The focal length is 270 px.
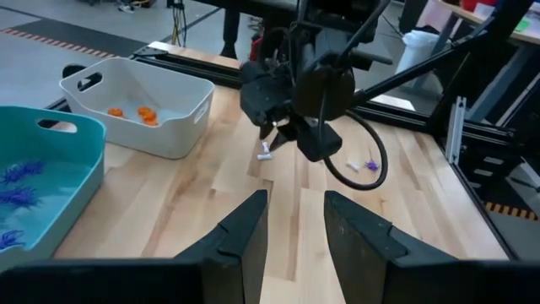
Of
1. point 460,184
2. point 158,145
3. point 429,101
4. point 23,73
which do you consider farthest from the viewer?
point 429,101

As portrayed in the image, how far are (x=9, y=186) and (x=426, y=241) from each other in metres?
0.552

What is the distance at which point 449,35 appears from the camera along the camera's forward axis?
286.6 cm

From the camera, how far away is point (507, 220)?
5.763ft

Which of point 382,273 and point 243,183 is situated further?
point 243,183

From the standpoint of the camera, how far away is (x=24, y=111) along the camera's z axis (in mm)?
328

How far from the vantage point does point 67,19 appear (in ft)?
9.611

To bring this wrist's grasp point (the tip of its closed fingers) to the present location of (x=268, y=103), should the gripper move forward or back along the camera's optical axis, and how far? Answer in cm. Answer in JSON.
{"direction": "forward", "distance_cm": 21.5}

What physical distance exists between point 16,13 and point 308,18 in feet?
12.614

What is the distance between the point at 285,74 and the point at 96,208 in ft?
0.945

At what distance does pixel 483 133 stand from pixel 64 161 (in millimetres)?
875

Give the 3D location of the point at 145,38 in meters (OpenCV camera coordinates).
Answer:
(-1.382, -1.263, 2.954)

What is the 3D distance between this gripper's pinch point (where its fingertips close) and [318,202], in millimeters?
314

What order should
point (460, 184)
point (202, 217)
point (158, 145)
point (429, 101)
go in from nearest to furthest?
point (202, 217) → point (158, 145) → point (460, 184) → point (429, 101)

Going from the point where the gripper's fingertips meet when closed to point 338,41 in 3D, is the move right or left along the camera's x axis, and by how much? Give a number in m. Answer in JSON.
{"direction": "right", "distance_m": 0.052}

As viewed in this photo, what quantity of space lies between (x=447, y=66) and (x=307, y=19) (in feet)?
1.420

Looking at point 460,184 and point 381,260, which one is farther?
point 460,184

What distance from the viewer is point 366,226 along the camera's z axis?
0.243 feet

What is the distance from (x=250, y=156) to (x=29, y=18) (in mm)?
3639

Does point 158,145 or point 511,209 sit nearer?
point 158,145

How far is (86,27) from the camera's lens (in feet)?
9.415

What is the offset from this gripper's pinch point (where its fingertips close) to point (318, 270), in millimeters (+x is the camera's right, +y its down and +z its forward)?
(45, 120, 216)

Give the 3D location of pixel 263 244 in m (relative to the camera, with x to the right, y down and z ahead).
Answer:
(-0.003, 0.029, 0.088)

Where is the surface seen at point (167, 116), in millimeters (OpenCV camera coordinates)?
(-192, -68, 498)

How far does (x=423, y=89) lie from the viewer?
10.599ft

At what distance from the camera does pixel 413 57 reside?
3.077 metres

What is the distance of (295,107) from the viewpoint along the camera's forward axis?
0.282 meters
